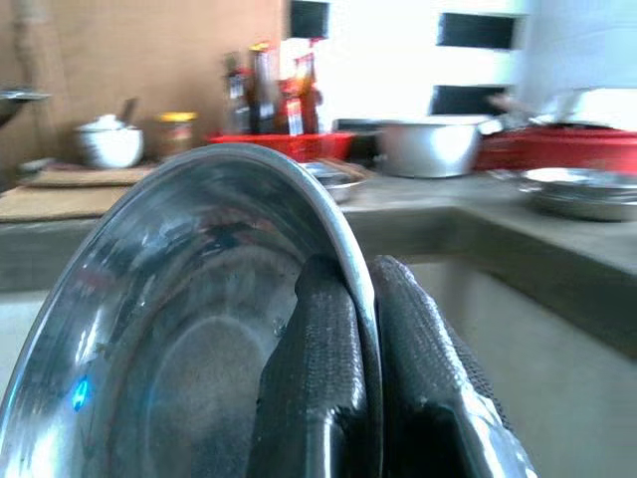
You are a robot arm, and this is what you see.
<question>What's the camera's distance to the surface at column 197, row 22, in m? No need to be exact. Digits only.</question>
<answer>0.91</answer>
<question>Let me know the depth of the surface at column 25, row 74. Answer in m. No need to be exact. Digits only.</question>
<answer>0.86</answer>
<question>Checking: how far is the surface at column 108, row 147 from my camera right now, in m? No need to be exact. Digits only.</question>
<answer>0.84</answer>
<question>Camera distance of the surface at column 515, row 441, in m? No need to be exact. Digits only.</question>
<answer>0.06</answer>
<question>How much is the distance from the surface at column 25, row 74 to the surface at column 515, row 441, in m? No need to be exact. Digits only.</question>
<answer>1.10</answer>
